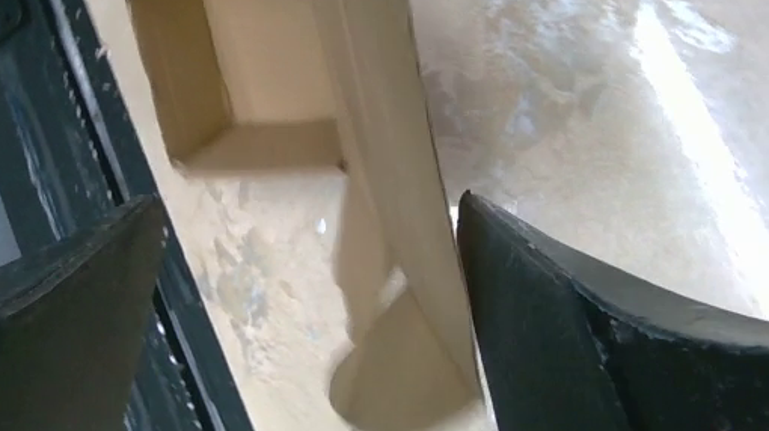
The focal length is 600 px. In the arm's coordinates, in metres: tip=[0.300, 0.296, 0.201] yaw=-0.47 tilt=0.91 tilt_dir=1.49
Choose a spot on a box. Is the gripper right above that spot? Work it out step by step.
Box: pixel (281, 58)
Going straight down, the gripper lands at: (460, 146)
Gap right in the image ≈ -0.100 m
Gap up in the image ≈ 0.048 m
Image right, in the arm's axes = (cos(yaw), sin(yaw)) = (cos(-0.47), sin(-0.47)) = (0.892, -0.453)
Image up, in the arm's axes = (-sin(yaw), cos(yaw)) = (0.453, 0.892)
Move = gap right × image right + gap up × image up = -0.100 × (0.892, -0.453) + 0.048 × (0.453, 0.892) = (-0.067, 0.088) m
Target = tip + move = (0.300, 0.296) + (-0.067, 0.088) = (0.233, 0.384) m
Distance to move = √((-0.067)² + 0.088²) = 0.111 m
Lined up (within 0.02 m)? 0.111 ≥ 0.02, so no
